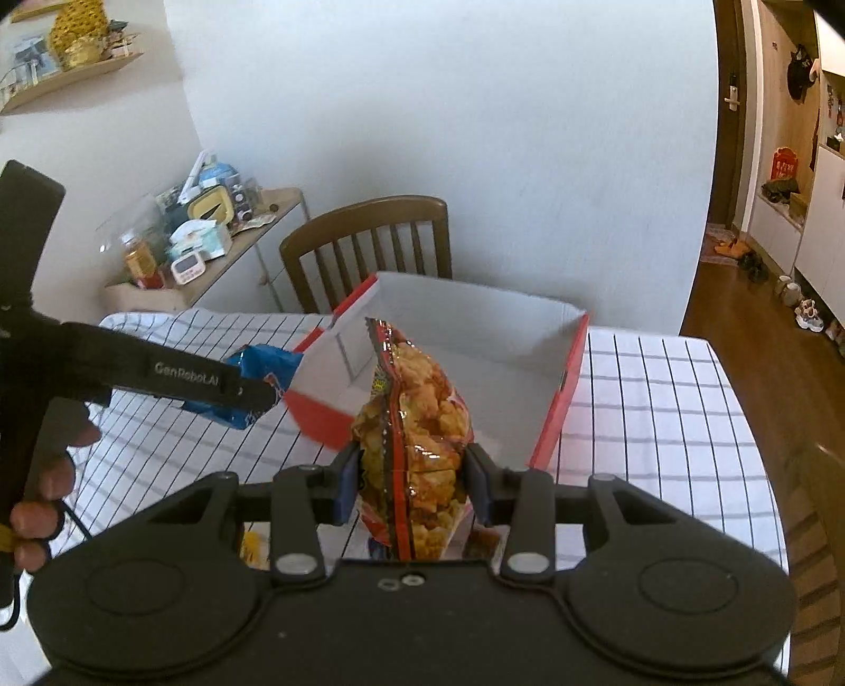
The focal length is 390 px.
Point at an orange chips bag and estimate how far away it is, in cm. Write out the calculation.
Position in the image: (412, 429)
Edge pixels: (354, 436), (465, 447)
Size in pixels = sqrt((465 - 354)**2 + (447 - 436)**2) = 112 px
Real size ~ 3.6 cm
Distance from the camera = focal length * real size / size in pixels = 390 * 3.6 / 112 = 12.5 cm
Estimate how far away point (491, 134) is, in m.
0.921
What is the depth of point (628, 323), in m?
1.223
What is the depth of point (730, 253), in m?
1.849
